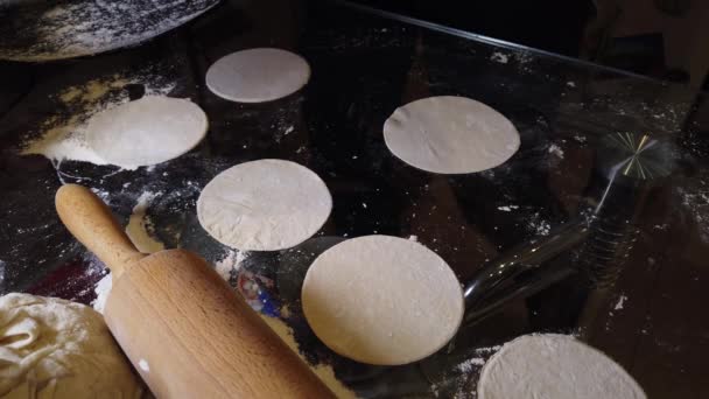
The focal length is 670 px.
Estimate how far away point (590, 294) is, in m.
0.500
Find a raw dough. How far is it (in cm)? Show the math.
Pixel: (383, 300)
Opposite edges: (302, 291), (463, 309)
Size in pixels = √((463 - 302)² + (309 - 291)²) = 162 px
True size ≈ 11.8 cm
Distance from the camera = focal length × true size / size in pixels = 670 × 11.8 / 162 = 48.8 cm
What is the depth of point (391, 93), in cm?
68.2
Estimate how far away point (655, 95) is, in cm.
65.5
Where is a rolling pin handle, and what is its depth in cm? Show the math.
Pixel: (96, 228)
Opposite edges: (61, 187), (128, 264)
Size in pixels = √((128 - 61)² + (264 - 187)²) = 102 px
True size ≈ 6.8 cm
Distance from the camera = focal length × true size / size in pixels = 670 × 6.8 / 102 = 44.7 cm
